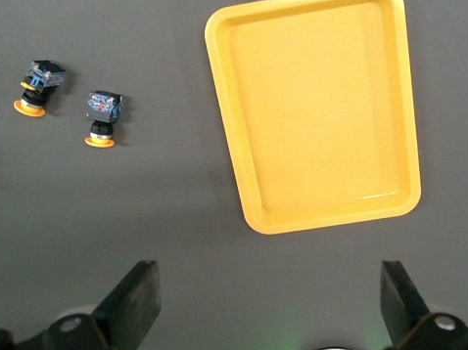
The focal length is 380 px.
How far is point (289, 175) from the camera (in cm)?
58.1
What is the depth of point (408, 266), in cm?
61.5
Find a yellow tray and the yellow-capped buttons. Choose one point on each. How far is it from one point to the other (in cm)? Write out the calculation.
Yellow tray: at (313, 107), depth ~ 55.2 cm
Yellow-capped buttons: at (38, 86), depth ~ 52.7 cm
Gap across the image ~ 38.8 cm
Depth gap = 55.2 - 52.7 = 2.5 cm
Straight-line distance = sqrt(gap across the image**2 + depth gap**2) = sqrt(38.8**2 + 2.5**2) = 38.9 cm
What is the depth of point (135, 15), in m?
0.530
